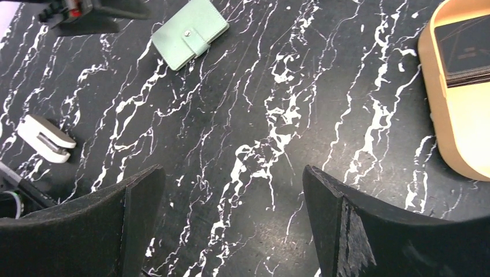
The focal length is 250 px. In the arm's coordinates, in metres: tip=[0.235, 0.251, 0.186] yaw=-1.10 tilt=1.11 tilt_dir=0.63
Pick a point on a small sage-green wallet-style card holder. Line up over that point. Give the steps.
Small sage-green wallet-style card holder: at (182, 38)
Where the gripper would land: (279, 182)
Offset right in the picture ≈ -0.129 m
Offset up in the picture ≈ 0.208 m
Picture right, in the arm's axes = (cos(yaw), sin(yaw)) = (cos(-1.10), sin(-1.10)) = (0.454, -0.891)
Picture up, in the arm's axes = (-sin(yaw), cos(yaw)) = (0.891, 0.454)
Move = offset right · picture right + offset up · picture up = -0.129 · (0.454, -0.891) + 0.208 · (0.891, 0.454) = (0.127, 0.209) m
Goal = tip + move = (0.235, 0.251) + (0.127, 0.209) = (0.362, 0.460) m
Length of the move = √(0.127² + 0.209²) = 0.245 m
Lined up already (within 0.02 m)? 0.245 ≥ 0.02, so no
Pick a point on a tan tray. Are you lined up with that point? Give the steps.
Tan tray: at (460, 103)
Where the gripper would land: (279, 182)
Offset right in the picture ≈ 0.200 m
Offset up in the picture ≈ 0.079 m
Picture right, in the arm's axes = (cos(yaw), sin(yaw)) = (cos(-1.10), sin(-1.10)) = (0.454, -0.891)
Picture up, in the arm's axes = (-sin(yaw), cos(yaw)) = (0.891, 0.454)
Move = offset right · picture right + offset up · picture up = 0.200 · (0.454, -0.891) + 0.079 · (0.891, 0.454) = (0.161, -0.142) m
Goal = tip + move = (0.235, 0.251) + (0.161, -0.142) = (0.396, 0.109) m
Length of the move = √(0.161² + (-0.142)²) = 0.215 m
Lined up (within 0.02 m)? 0.215 ≥ 0.02, so no
